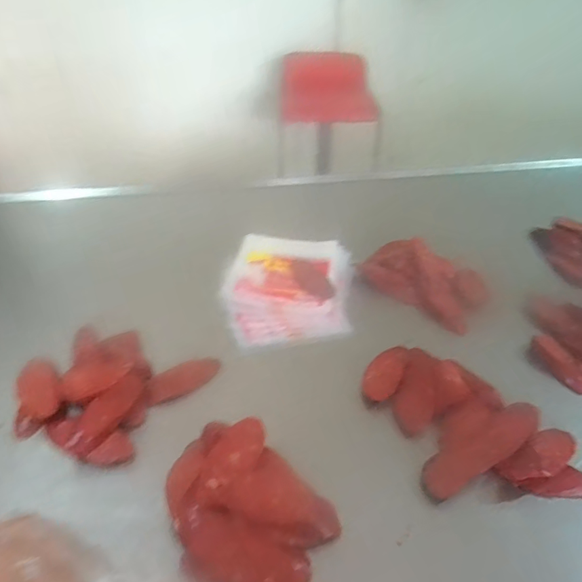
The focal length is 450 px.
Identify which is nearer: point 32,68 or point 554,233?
point 554,233

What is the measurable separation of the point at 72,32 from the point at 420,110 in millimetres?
1424

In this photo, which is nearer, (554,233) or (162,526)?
(162,526)

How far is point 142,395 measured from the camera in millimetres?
499

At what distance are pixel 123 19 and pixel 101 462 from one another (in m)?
1.900

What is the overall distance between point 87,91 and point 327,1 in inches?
41.63

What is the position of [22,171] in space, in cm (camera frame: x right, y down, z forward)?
(-115.5, -51.5, 194.2)

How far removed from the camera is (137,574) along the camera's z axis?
37.1 cm

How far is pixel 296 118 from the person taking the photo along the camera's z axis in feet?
5.962

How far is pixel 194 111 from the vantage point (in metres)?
2.051

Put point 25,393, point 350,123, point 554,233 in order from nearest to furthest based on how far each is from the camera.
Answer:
1. point 25,393
2. point 554,233
3. point 350,123

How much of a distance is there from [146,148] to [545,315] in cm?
194.9

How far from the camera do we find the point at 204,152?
2155 millimetres

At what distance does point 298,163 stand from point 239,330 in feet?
4.697

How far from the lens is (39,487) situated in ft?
1.394

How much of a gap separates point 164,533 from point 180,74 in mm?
1966

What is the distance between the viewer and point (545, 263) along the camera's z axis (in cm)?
81.4

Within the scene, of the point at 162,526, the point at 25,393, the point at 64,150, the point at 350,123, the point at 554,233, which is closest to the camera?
the point at 162,526

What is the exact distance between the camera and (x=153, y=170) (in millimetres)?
2205

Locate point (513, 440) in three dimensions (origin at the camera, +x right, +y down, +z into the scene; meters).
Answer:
(0.227, 0.152, 0.459)

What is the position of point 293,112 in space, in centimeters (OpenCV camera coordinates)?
(1.0, -71.6, 181.3)

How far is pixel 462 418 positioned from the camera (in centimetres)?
47.1

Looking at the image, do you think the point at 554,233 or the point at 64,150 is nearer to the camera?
the point at 554,233
